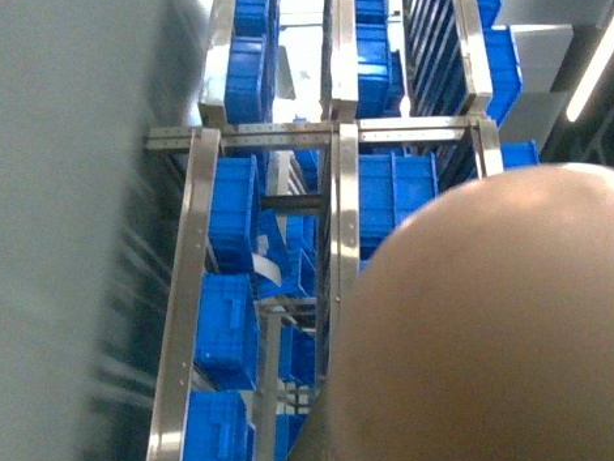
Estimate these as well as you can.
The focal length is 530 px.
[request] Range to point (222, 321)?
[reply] 73.1 in
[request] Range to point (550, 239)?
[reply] 2.7 in
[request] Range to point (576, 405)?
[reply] 2.4 in
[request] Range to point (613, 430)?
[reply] 2.3 in
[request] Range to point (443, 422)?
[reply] 2.6 in
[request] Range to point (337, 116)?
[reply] 84.0 in
